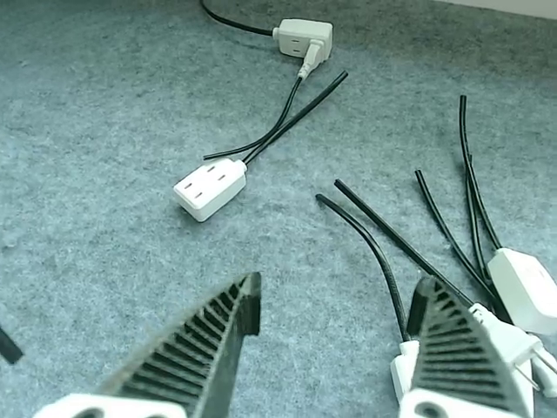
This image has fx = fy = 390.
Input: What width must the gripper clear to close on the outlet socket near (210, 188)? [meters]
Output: 0.033 meters
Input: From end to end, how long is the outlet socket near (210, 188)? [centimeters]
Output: 5.6 centimeters
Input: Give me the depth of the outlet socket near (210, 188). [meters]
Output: 0.288 meters
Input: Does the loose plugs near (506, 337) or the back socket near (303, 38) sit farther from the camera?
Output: the back socket
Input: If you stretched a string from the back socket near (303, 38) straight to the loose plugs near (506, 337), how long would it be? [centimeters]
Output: 29.3 centimeters
